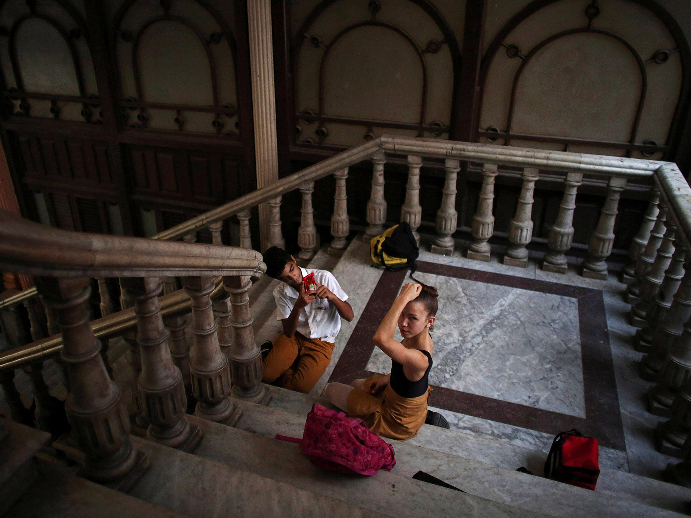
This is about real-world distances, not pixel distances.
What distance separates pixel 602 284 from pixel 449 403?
73.0 inches

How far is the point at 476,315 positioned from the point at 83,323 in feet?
9.79

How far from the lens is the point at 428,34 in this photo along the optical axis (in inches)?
186

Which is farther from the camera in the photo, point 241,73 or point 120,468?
point 241,73

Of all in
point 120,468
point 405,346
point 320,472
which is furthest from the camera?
point 405,346

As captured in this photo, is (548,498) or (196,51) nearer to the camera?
(548,498)

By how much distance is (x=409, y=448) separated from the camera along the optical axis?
95.8 inches

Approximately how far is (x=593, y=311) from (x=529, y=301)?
45 centimetres

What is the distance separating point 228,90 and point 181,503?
15.8ft

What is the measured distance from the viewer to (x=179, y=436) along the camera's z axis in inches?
78.6

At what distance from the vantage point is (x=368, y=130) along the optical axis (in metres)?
5.21

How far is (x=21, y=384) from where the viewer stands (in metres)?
6.08

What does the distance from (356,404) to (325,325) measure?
738 mm

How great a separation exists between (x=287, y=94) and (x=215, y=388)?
380 cm

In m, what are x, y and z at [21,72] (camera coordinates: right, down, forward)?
(-3.98, -2.30, 6.61)

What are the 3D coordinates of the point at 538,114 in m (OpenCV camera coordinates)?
(1.66, -1.24, 4.61)

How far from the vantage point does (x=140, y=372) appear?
7.74 feet

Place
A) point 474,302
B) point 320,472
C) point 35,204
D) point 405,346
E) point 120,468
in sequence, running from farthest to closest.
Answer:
point 35,204, point 474,302, point 405,346, point 320,472, point 120,468

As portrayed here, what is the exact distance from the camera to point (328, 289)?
325cm

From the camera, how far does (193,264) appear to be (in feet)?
5.78

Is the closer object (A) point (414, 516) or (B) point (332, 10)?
(A) point (414, 516)

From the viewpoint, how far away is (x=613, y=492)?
250 cm

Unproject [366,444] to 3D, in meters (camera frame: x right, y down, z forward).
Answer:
(0.08, 0.72, 2.08)
